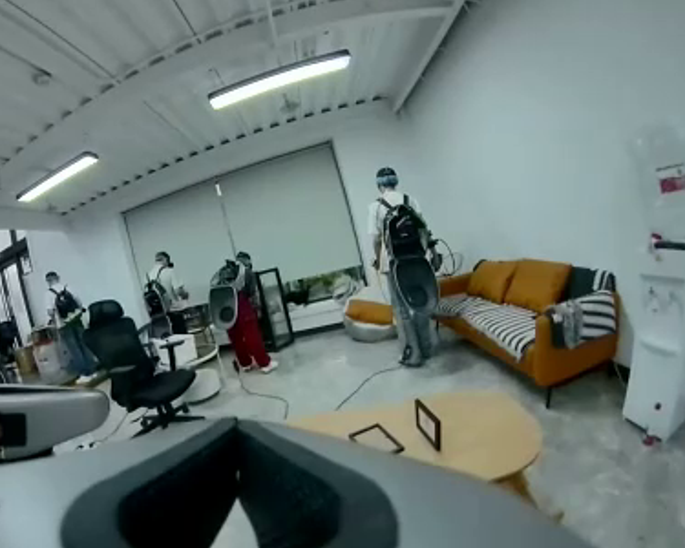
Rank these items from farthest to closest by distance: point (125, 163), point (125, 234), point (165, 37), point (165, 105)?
point (125, 234) > point (125, 163) > point (165, 105) > point (165, 37)

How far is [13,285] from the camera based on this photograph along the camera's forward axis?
287.8 centimetres

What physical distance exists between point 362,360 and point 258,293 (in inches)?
51.69

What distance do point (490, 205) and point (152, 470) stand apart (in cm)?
311.1

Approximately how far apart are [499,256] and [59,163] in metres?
4.639

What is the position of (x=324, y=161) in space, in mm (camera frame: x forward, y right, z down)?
(3848, -197, -1579)

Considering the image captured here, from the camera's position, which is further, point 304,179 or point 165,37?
point 304,179

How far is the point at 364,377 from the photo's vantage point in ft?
7.724

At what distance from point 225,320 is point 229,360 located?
938 millimetres

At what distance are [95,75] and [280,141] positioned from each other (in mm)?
2473

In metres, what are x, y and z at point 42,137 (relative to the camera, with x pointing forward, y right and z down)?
(1.406, -2.557, -1.367)

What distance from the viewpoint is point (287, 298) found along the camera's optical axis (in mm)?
3916

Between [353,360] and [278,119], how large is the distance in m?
3.059

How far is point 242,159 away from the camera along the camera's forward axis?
11.504 feet

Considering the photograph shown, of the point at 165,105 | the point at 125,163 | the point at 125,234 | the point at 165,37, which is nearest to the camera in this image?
the point at 165,37

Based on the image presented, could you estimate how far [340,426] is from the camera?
1016mm

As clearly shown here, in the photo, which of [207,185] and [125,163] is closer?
[125,163]

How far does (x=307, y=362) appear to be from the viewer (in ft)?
9.424

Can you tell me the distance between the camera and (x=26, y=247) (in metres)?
2.952

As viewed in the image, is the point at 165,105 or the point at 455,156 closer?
the point at 165,105

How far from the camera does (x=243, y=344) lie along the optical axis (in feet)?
8.868

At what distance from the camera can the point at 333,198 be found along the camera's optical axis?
3903 millimetres

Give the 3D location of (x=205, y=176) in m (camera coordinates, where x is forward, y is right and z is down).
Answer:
(3.442, -1.829, -1.420)
